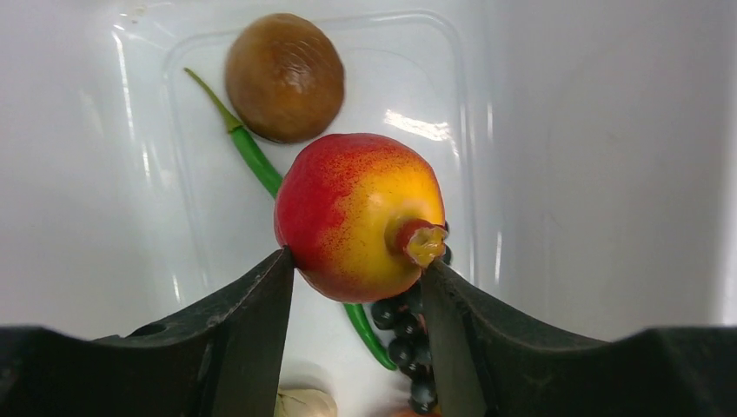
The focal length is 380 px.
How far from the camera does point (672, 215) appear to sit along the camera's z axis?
0.477ft

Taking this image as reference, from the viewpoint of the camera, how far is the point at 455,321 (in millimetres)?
93

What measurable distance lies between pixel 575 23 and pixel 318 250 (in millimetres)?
168

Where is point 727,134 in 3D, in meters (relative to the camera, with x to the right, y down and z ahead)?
(0.121, -0.026, 0.123)

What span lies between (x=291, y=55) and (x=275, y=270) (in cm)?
14.6

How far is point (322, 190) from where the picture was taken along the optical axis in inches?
5.24

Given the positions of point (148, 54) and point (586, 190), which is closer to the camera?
point (586, 190)

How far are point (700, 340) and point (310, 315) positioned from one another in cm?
26.6

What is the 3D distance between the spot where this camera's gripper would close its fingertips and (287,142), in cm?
12.5

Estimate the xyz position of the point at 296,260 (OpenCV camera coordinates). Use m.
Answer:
(-0.025, 0.018, 0.143)

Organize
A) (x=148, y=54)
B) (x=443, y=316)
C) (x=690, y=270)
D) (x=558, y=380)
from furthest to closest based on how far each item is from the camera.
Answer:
(x=148, y=54) > (x=690, y=270) > (x=443, y=316) > (x=558, y=380)

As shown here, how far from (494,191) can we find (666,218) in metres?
0.121

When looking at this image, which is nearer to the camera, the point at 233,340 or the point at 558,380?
the point at 558,380

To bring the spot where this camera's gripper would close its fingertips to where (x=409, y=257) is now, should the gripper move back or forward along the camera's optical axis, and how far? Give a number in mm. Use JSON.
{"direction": "back", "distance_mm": 24}

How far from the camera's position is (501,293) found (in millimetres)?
282

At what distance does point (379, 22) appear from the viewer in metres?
0.240

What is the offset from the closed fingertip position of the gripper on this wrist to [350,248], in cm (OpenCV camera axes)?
(-0.2, -0.6, -1.9)

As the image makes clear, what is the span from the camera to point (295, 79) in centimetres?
21.7

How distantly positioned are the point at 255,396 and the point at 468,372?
0.182ft

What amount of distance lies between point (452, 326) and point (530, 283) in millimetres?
182

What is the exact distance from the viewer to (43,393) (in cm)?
3.8

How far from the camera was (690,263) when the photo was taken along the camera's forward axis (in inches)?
5.54

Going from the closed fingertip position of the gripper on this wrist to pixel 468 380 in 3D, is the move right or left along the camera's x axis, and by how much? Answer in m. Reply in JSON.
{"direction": "right", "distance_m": 0.025}

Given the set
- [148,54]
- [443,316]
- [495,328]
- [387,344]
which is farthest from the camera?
[387,344]

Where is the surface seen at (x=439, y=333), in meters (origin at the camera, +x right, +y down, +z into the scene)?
(0.023, 0.036, 0.112)

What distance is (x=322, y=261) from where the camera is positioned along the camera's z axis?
134 mm
